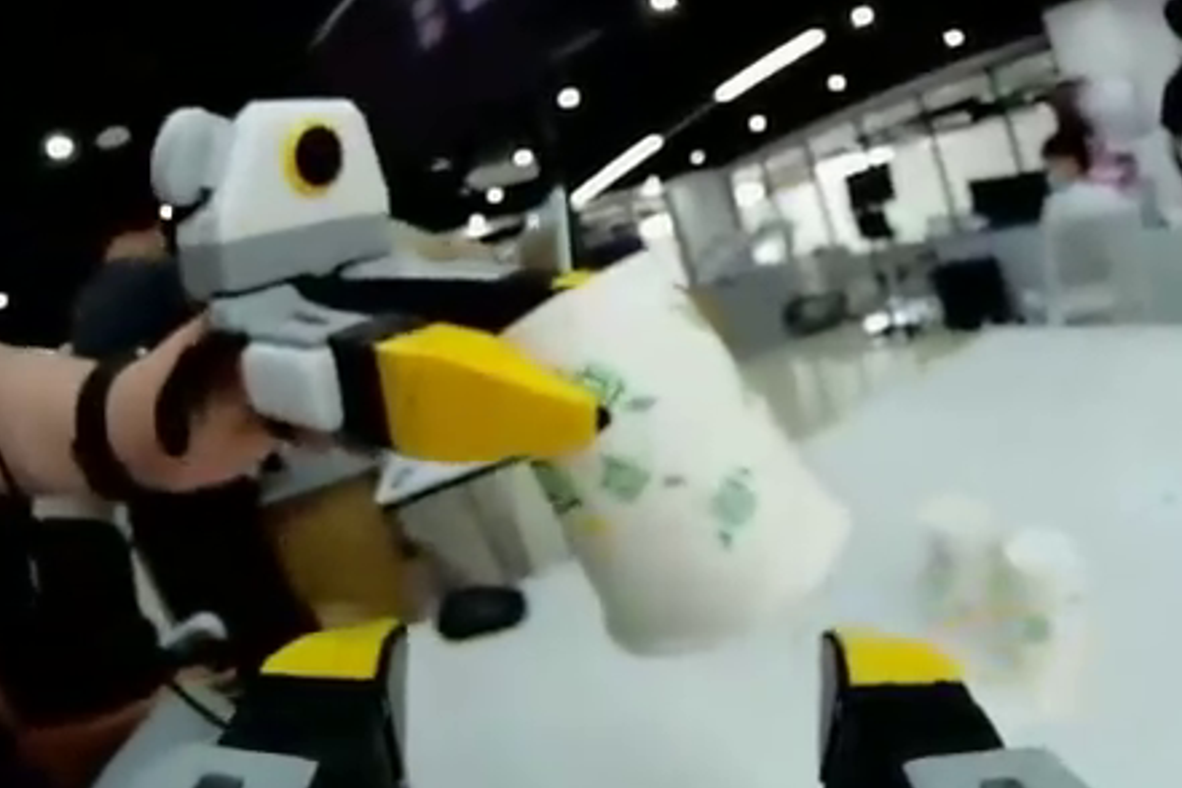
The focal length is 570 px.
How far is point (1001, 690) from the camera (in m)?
0.25
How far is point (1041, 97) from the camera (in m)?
3.70
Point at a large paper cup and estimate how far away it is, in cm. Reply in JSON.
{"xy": [700, 523], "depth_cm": 11.9}
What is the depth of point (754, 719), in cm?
31.7
